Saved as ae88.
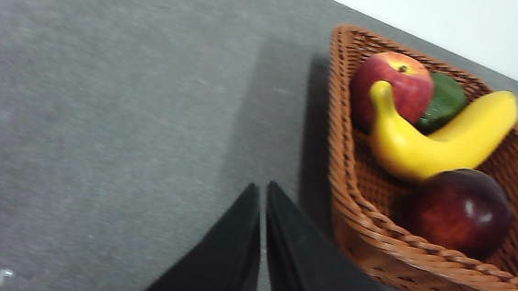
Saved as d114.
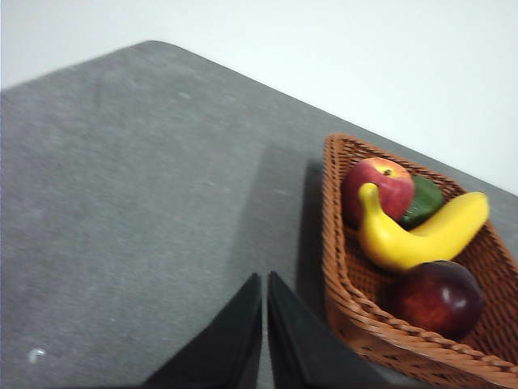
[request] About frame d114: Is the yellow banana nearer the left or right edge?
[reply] right
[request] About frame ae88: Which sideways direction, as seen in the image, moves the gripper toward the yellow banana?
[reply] right
